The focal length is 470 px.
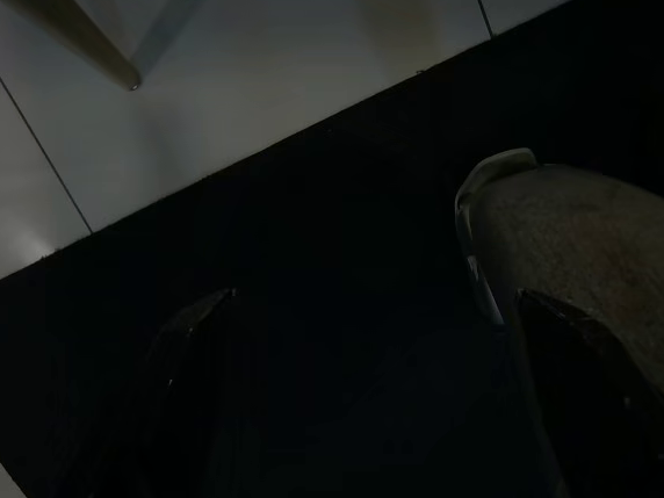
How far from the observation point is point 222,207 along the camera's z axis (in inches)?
16.37

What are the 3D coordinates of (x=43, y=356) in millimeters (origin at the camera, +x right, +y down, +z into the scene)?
(-272, 102, 441)

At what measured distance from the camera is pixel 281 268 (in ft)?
1.404

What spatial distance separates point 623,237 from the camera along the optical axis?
0.140 m

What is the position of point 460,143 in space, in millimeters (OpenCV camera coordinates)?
(114, -94, 411)

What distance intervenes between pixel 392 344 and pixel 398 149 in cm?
18.3

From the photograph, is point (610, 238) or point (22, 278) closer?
point (610, 238)

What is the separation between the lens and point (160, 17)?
383 millimetres

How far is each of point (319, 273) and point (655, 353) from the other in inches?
13.18

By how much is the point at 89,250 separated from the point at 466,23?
0.383 meters

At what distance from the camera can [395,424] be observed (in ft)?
1.516

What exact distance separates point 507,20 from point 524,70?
4.5 centimetres

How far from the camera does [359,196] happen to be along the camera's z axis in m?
0.416

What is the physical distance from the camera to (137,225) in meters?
0.418

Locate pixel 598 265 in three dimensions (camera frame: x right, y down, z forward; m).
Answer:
(0.081, 0.005, 0.138)

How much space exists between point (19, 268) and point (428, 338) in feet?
1.249

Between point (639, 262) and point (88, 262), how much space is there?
42.6 cm

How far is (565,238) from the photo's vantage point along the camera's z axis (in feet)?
0.510

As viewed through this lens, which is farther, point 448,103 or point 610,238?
point 448,103

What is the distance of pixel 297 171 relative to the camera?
41.1 centimetres

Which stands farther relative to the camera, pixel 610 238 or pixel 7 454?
pixel 7 454
